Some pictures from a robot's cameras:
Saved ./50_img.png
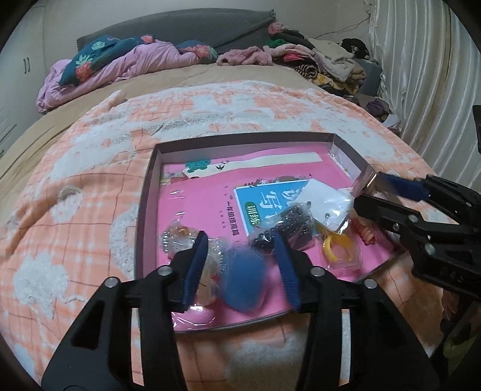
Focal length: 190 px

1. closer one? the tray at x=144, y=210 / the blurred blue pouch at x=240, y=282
The blurred blue pouch is nearer the lens.
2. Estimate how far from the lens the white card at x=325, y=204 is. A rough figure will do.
Roughly 18 cm from the viewpoint.
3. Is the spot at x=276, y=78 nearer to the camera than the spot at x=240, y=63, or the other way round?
The spot at x=276, y=78, it seems.
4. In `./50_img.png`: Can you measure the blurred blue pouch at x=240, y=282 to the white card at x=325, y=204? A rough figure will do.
Looks like 12 cm.
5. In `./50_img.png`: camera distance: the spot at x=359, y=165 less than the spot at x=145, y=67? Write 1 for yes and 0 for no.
1
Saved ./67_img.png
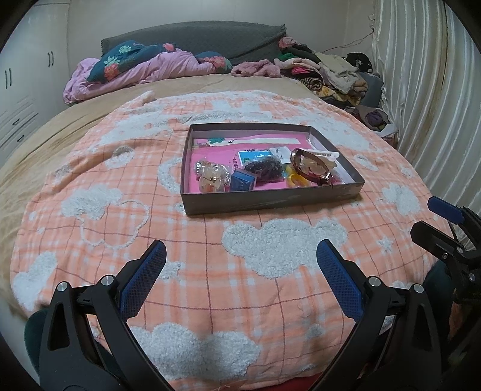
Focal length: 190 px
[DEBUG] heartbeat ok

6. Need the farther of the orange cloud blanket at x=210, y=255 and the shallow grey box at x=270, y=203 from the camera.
The shallow grey box is further.
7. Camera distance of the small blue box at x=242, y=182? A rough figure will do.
Around 24 cm.
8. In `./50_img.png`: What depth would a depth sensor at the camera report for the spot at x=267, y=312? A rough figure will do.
13 cm, roughly.
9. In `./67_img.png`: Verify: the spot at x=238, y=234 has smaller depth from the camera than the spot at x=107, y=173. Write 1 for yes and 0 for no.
1
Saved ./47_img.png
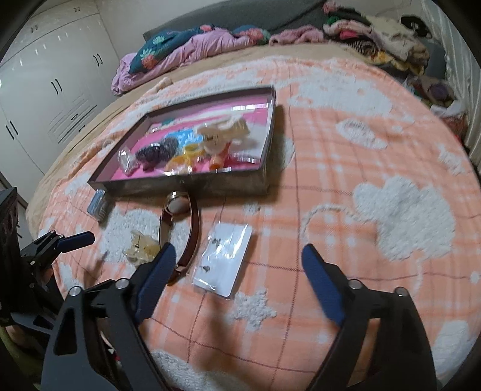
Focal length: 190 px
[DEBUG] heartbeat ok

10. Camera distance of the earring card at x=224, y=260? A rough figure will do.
It's roughly 15 cm from the lens.
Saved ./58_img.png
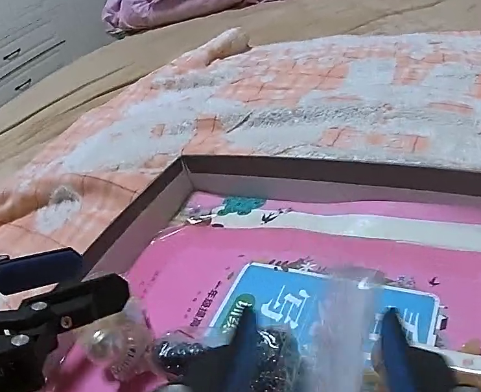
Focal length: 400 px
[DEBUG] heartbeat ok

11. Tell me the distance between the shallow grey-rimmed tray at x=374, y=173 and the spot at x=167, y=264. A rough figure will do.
Around 16 cm.
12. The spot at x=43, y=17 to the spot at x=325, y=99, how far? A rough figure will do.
~236 cm
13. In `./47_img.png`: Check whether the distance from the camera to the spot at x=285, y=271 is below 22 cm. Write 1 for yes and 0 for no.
1
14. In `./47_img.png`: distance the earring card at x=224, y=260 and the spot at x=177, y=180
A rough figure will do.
That's roughly 9 cm.
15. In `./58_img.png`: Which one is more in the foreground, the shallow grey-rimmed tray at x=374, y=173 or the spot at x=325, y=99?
The shallow grey-rimmed tray at x=374, y=173, by the look of it.
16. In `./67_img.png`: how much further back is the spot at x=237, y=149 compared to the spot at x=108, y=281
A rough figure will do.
Roughly 32 cm.
